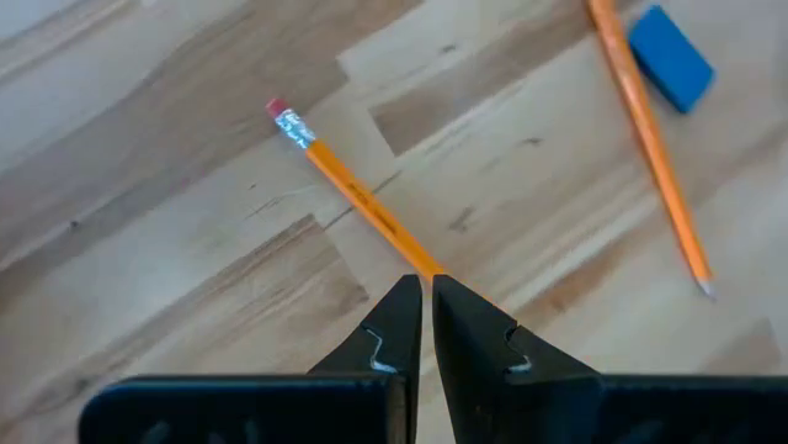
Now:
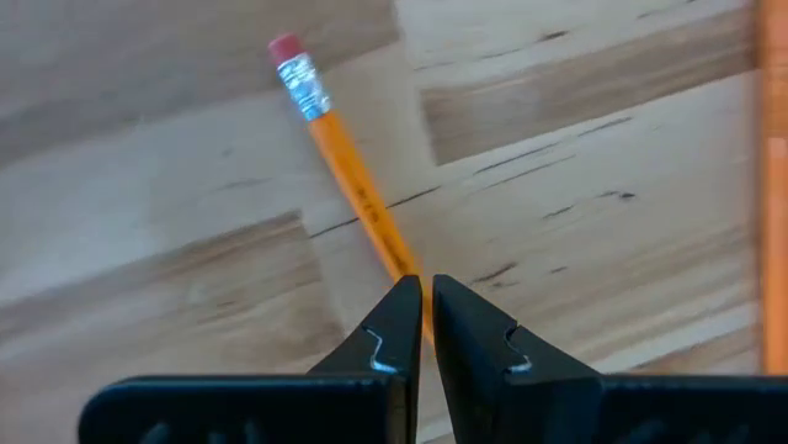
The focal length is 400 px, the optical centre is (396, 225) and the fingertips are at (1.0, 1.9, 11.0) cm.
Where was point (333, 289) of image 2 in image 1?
[349, 261]
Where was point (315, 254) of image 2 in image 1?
[331, 239]
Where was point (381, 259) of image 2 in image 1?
[377, 230]
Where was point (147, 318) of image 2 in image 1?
[227, 316]
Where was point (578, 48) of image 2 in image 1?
[466, 53]
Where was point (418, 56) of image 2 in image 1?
[363, 88]
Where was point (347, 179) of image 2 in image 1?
[339, 180]
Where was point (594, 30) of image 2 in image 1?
[474, 39]
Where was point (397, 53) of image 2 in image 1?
[348, 90]
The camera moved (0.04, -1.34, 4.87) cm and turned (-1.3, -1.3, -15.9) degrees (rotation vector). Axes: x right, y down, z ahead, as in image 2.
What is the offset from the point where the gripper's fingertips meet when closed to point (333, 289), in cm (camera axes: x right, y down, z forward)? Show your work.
In image 1: (349, 261)
Lens distortion: small
Corrected for the turn = (349, 261) rotated by (1.3, 1.3, 15.9) degrees = (351, 239)
Shift in y = 239 - 289 = -50 px
Pixels from centre = 239 - 225 = 14 px
Depth = (focal length × move down - pixels from centre × move ahead) / shift = (400 × (-1.34) - 14 × 4.87) / (-50) = (-536 - 68.18) / (-50) = -604.18 / (-50) = 12.1 cm
Right of the camera = (x - centre x) × depth / focal length = (333 - 396) × 12.1 / 400 = -1.9 cm
Down from the camera = (y - centre y) × depth / focal length = (289 - 225) × 12.1 / 400 = 1.9 cm
Offset = (right, down, depth) - fingertips = (-1.9, 1.9, 12.1) - (1.0, 1.9, 11.0) = (-2.9, 0.0, 1.1) cm
Between the fingers? maybe
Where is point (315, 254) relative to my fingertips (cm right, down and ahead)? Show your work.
In image 1: (331, 239)
Lens distortion: small
Corrected for the turn = (331, 239) rotated by (1.3, 1.3, 15.9) degrees = (340, 213)
Shift in y = 213 - 254 = -41 px
Pixels from centre = 213 - 225 = -12 px
Depth = (focal length × move down - pixels from centre × move ahead) / shift = (400 × (-1.34) - (-12) × 4.87) / (-41) = (-536 - (-58.44)) / (-41) = -477.56 / (-41) = 11.6 cm
Right of the camera = (x - centre x) × depth / focal length = (315 - 396) × 11.6 / 400 = -2.3 cm
Down from the camera = (y - centre y) × depth / focal length = (254 - 225) × 11.6 / 400 = 0.8 cm
Offset = (right, down, depth) - fingertips = (-2.3, 0.8, 11.6) - (1.0, 1.9, 11.0) = (-3.3, -1.1, 0.6) cm
Between the fingers? maybe
